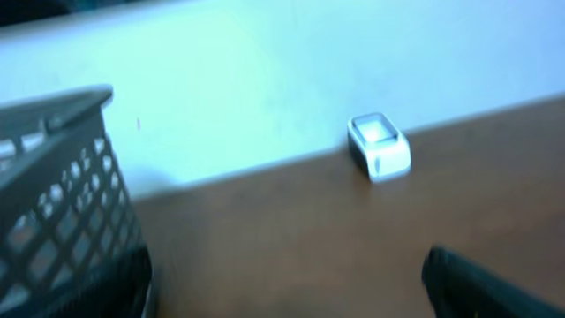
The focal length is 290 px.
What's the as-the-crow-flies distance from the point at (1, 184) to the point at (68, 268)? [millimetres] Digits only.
82
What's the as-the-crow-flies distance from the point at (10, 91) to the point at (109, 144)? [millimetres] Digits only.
393
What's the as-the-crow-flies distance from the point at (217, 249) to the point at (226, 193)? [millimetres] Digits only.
162
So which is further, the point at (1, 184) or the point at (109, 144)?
point at (109, 144)
